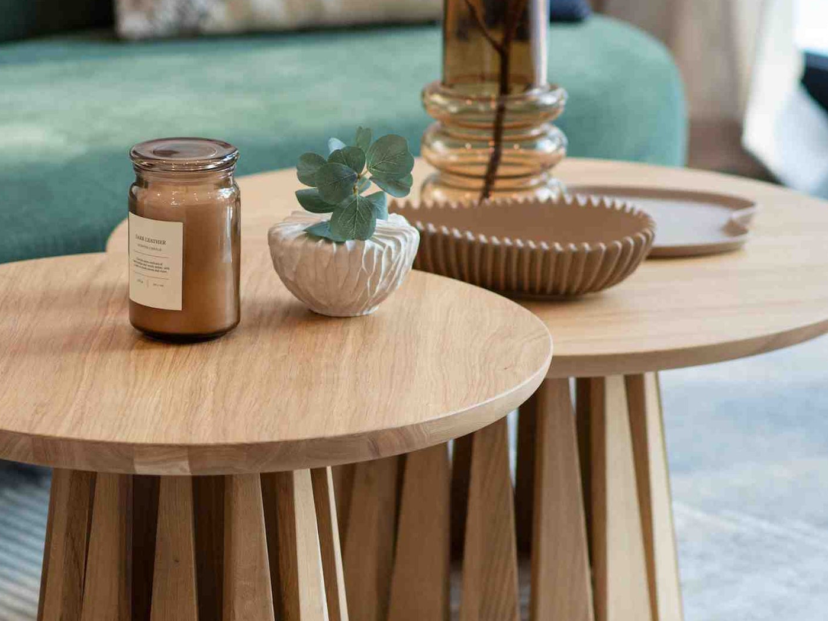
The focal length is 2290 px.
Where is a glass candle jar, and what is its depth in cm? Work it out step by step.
Location: (183, 238)
Opposite edges: (183, 137), (183, 340)
Apparent size = 340 - 137 = 203 px
Physical size ≈ 14.2 cm
Depth = focal length × physical size / apparent size = 2290 × 14.2 / 203 = 160.2 cm
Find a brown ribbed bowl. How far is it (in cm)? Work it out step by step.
Location: (532, 244)
Opposite edges: (392, 209), (651, 244)
Apparent size = √((651 - 392)² + (244 - 209)²) = 261 px
Physical size ≈ 21.2 cm
Depth = focal length × physical size / apparent size = 2290 × 21.2 / 261 = 186.0 cm
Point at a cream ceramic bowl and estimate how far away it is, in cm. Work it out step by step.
Location: (342, 264)
Opposite edges: (271, 263), (411, 265)
Apparent size = √((411 - 271)² + (265 - 263)²) = 140 px
Physical size ≈ 10.1 cm
Depth = focal length × physical size / apparent size = 2290 × 10.1 / 140 = 165.2 cm
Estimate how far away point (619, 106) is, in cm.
268.9
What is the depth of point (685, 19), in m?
3.695
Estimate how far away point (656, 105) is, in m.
2.783
